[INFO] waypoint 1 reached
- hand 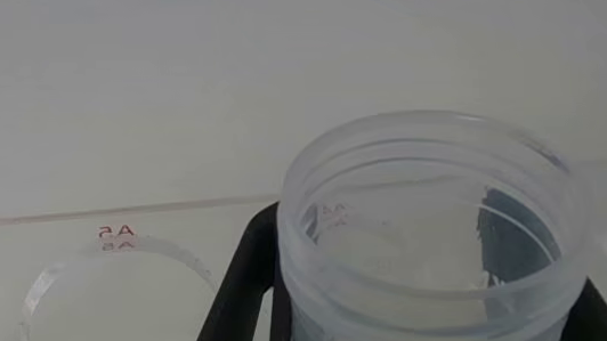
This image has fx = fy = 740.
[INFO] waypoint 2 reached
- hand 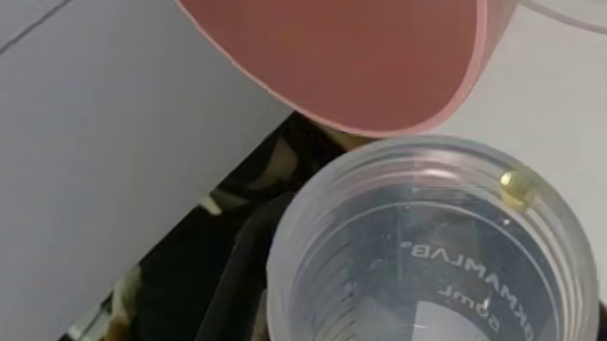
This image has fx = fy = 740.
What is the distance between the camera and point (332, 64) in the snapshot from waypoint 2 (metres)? ~0.260m
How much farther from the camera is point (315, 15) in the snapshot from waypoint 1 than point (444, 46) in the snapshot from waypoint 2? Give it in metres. 0.130m
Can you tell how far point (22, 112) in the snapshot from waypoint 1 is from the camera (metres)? ~0.307m
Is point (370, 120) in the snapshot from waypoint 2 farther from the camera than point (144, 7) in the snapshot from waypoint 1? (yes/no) no
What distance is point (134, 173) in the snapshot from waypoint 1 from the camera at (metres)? ~0.286m
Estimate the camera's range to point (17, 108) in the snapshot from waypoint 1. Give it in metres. ~0.309m
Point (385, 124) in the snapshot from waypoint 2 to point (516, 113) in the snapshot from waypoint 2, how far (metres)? ~0.109m
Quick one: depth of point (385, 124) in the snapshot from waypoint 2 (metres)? ~0.230m
